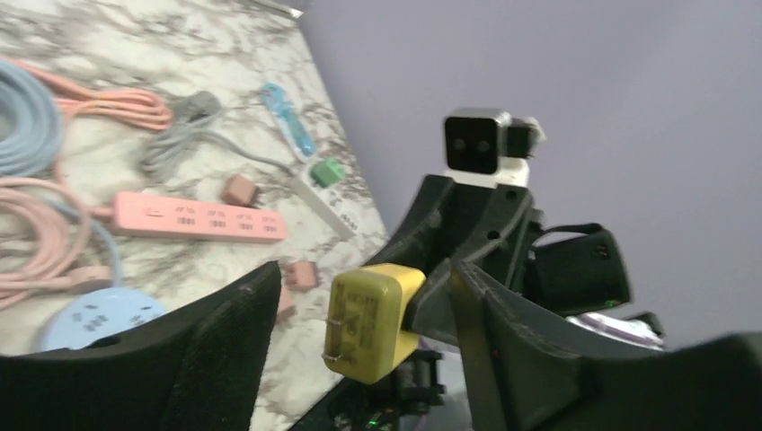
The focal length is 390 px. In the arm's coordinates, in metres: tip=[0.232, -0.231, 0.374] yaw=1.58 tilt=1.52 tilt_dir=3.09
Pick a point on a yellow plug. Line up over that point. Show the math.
Yellow plug: pixel (368, 345)
Spot straight below the gripper: (46, 393)
Error right in the picture: about 0.018 m
Error up in the picture: about -0.022 m, after correcting for the viewing angle (in raw pixels, the point is above the landing spot)
Picture right, in the arm's axes = (cos(yaw), sin(yaw)) = (cos(1.58), sin(1.58)) = (-0.009, 1.000)
Picture up, in the arm's axes = (-sin(yaw), cos(yaw)) = (-1.000, -0.009)
Move = error right * picture right + error up * picture up = 0.018 * (-0.009, 1.000) + (-0.022) * (-1.000, -0.009) = (0.022, 0.018) m
Target = tip + move = (0.232, -0.231) + (0.022, 0.018) = (0.254, -0.213) m
Distance to move = sqrt(0.022^2 + 0.018^2) = 0.028 m
Lined up already (within 0.02 m)? 0.028 >= 0.02, so no
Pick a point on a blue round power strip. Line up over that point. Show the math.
Blue round power strip: pixel (115, 309)
Spot straight below the gripper: (46, 393)
Error right in the picture: about 0.017 m
Error up in the picture: about 0.075 m
Picture right, in the arm's axes = (cos(yaw), sin(yaw)) = (cos(1.58), sin(1.58)) = (-0.009, 1.000)
Picture up, in the arm's axes = (-sin(yaw), cos(yaw)) = (-1.000, -0.009)
Move = error right * picture right + error up * picture up = 0.017 * (-0.009, 1.000) + 0.075 * (-1.000, -0.009) = (-0.075, 0.016) m
Target = tip + move = (0.232, -0.231) + (-0.075, 0.016) = (0.157, -0.215) m
Distance to move = sqrt((-0.075)^2 + 0.016^2) = 0.077 m
Lined up already (within 0.02 m)? 0.077 >= 0.02, so no
